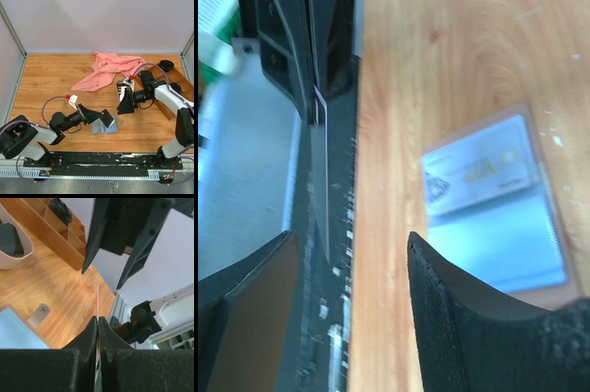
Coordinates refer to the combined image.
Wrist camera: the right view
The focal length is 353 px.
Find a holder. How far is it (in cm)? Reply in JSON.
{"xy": [497, 216], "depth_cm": 26.1}
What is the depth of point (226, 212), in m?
0.627
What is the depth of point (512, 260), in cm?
24.4
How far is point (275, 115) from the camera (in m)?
0.607
